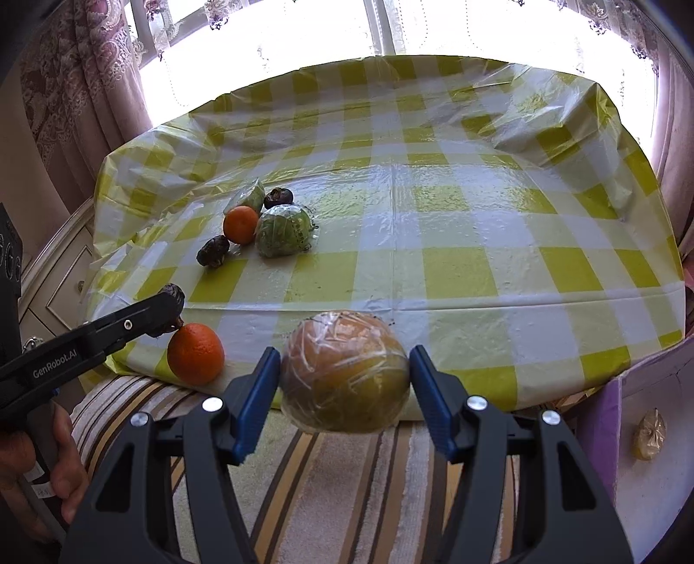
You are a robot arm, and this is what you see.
Find the real distance, not the image one, between pixel [308, 268] and pixel [374, 241]. 6.4 cm.
Find the real distance, not the image one, between pixel [267, 91] and pixel [258, 115]. 6.5 cm.
Find the real distance, not the image one, between pixel [350, 412] and pixel [347, 284]. 12.9 cm.
How far into the scene is pixel [347, 284], counting from the camera? 21.2 cm.
Out of pixel [194, 296] and pixel [267, 91], which is closer in? Pixel [194, 296].
Camera-to-pixel [350, 412] range? 9.3 cm.
